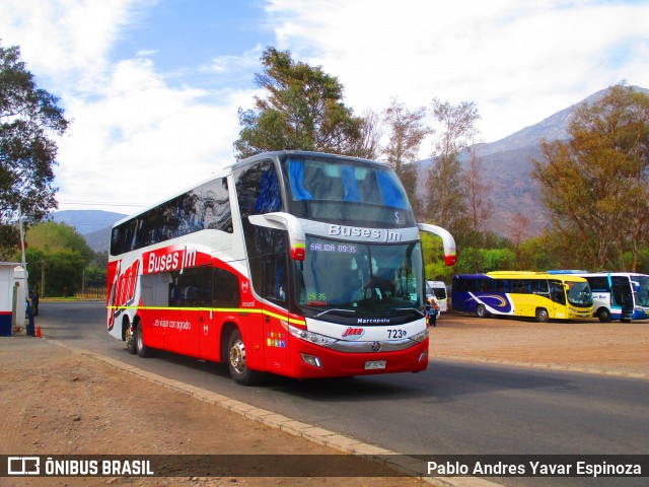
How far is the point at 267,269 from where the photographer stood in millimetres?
10789

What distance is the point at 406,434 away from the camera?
298 inches

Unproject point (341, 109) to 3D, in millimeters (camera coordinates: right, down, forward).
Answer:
(938, -7530, 35469)

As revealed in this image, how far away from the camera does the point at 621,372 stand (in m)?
13.4

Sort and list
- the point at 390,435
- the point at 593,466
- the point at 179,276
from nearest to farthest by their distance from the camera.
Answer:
the point at 593,466
the point at 390,435
the point at 179,276

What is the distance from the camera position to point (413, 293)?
1087 cm

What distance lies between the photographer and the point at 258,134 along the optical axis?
3331 centimetres

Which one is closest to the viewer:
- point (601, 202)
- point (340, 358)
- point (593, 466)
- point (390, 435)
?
point (593, 466)

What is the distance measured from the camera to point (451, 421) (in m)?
8.32

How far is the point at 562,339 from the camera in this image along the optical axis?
78.7ft

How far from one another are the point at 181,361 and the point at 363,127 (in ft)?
100

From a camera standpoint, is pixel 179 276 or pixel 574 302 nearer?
pixel 179 276

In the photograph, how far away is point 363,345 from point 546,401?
9.67 feet

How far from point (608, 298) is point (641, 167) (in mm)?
17984

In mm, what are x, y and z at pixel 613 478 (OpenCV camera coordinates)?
(2627, 2137, 5762)

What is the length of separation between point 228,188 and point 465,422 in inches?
258

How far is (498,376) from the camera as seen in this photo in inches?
512

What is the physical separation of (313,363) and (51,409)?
3833 mm

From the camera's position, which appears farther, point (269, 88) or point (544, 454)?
point (269, 88)

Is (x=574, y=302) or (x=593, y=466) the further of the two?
(x=574, y=302)

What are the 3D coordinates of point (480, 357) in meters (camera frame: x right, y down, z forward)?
(4.26, 3.12, 17.33)

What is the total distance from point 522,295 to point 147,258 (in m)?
30.9

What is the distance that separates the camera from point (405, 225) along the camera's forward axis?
1120 centimetres
